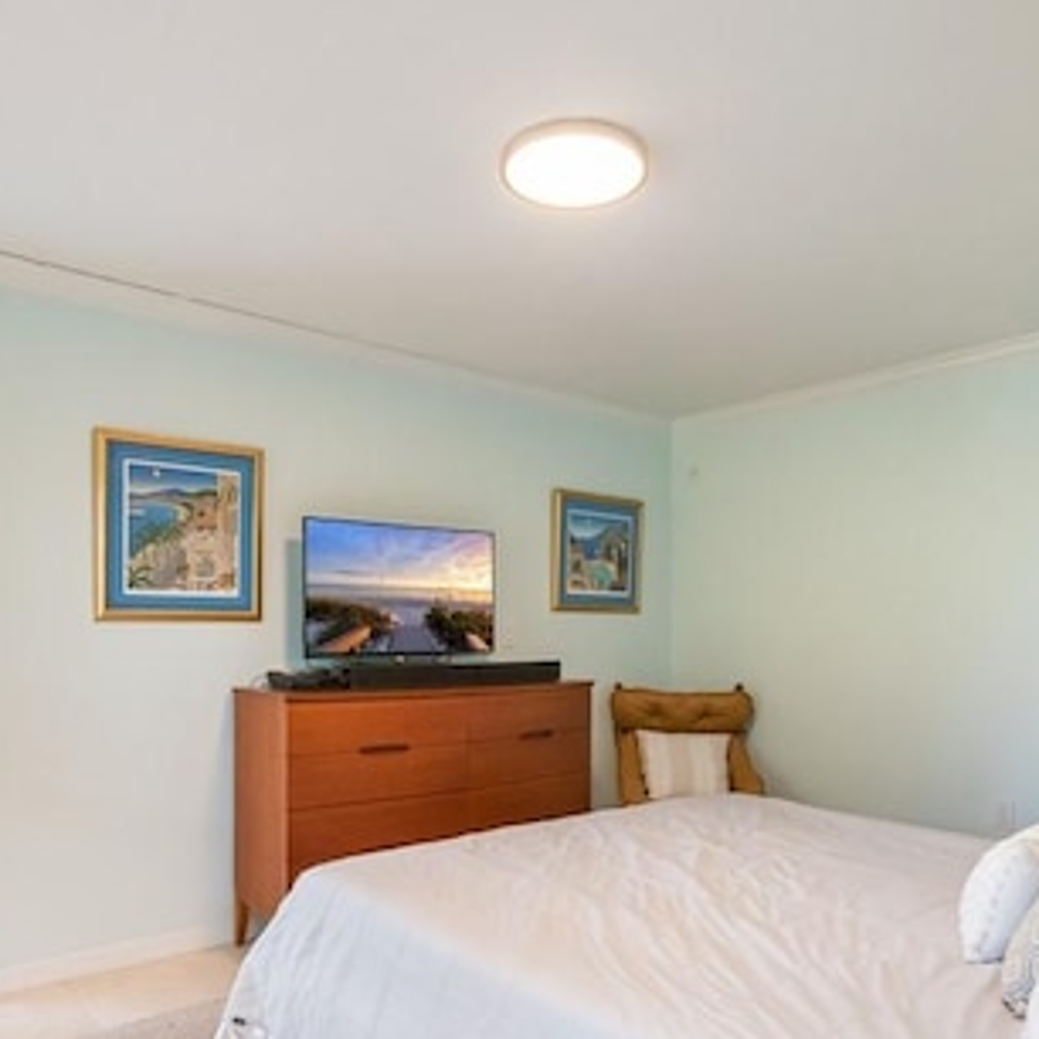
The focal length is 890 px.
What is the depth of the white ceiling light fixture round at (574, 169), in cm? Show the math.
Edges: (500, 163), (647, 163)
True span ≈ 35.9 cm
Span in the image = 647 − 500 = 147 px
Distance from the camera = focal length × true span / span in the image = 890 × 35.9 / 147 = 217.4 cm
